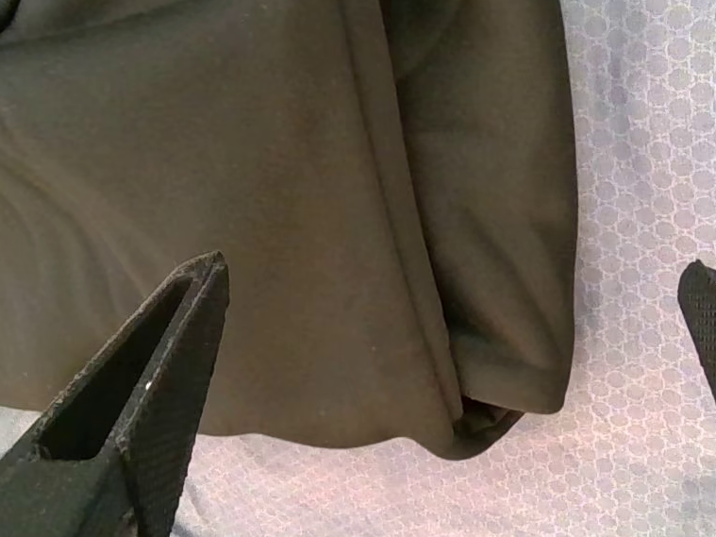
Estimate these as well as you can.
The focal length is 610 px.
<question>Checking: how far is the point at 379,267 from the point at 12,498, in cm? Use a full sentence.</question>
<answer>The segment joining the point at 379,267 and the point at 12,498 has a length of 13 centimeters.</answer>
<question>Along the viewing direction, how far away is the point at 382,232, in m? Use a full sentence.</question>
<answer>The camera is separated from the point at 382,232 by 0.18 meters.</answer>
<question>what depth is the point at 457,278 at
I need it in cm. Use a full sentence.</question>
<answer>The point at 457,278 is at a depth of 19 centimeters.</answer>
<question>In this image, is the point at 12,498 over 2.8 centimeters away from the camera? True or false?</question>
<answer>True.</answer>
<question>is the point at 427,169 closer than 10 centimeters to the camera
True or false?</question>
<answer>False.</answer>
